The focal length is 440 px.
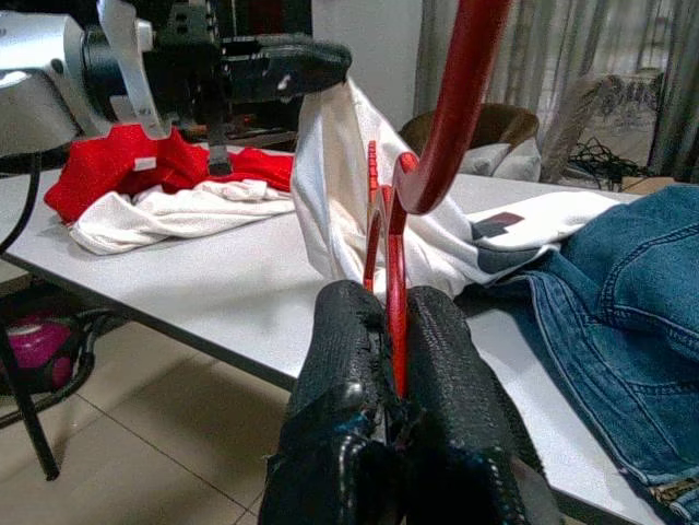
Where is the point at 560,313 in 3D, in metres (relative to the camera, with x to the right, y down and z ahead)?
(0.162, 0.040, 0.332)

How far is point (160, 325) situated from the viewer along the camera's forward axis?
0.397 metres

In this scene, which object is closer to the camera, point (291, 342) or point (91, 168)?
point (291, 342)

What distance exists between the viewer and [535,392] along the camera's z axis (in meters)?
0.299

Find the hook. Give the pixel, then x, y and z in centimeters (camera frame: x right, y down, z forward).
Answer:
(453,100), at (1.3, -2.0, 5.5)

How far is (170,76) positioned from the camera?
0.750 ft

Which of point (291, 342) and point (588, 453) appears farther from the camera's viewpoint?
point (291, 342)

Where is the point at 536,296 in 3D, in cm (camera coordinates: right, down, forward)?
(14.6, 2.8, 33.7)

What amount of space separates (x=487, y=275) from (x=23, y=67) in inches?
12.66

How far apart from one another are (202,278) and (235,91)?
0.855 ft

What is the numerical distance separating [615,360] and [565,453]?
3.27 inches

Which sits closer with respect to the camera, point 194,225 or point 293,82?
point 293,82

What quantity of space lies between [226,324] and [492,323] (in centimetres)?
22.9

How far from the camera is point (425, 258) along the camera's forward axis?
0.331 m

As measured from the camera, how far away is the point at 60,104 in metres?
0.224

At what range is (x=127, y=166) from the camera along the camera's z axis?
1.894 feet

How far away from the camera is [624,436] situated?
252 mm

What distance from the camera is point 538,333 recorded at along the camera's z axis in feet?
1.193
